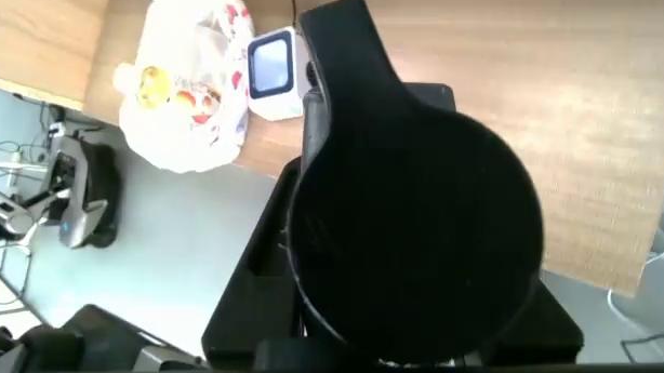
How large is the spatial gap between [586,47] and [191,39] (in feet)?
2.065

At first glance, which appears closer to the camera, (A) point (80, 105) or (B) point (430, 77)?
(B) point (430, 77)

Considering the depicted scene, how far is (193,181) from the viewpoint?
174.1 cm

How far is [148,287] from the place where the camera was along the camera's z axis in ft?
5.953

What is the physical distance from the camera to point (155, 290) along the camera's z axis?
178.2 cm

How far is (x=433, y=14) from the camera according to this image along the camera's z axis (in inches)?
17.65

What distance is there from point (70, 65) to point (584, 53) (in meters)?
1.057

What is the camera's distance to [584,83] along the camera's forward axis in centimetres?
35.4

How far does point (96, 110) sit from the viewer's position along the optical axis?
34.15 inches

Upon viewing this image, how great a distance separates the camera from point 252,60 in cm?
51.6

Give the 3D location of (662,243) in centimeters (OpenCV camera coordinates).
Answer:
(77.4, 13.5, 81.8)

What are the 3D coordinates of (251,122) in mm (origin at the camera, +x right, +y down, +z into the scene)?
(-134, -106, 587)

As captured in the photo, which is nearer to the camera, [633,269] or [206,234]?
[633,269]

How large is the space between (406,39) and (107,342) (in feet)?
1.914

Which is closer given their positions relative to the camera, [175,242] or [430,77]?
[430,77]

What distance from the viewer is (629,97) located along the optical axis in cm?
33.3

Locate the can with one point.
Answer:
(442, 263)

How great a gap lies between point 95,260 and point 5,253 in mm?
1294
